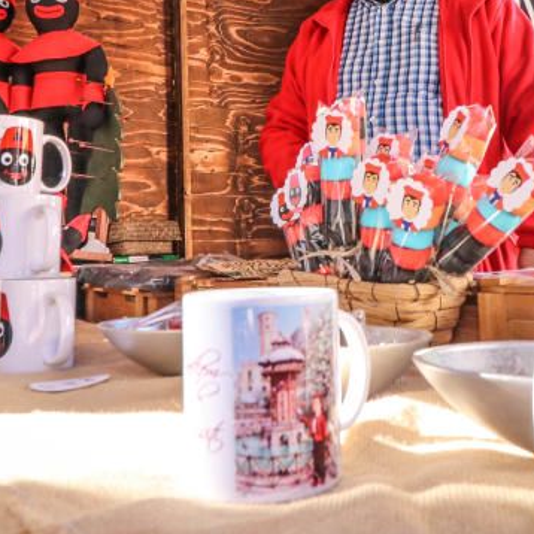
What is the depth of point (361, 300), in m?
0.732
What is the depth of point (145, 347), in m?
0.689
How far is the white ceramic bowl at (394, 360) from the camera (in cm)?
60.7
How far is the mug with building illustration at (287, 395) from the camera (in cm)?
37.7
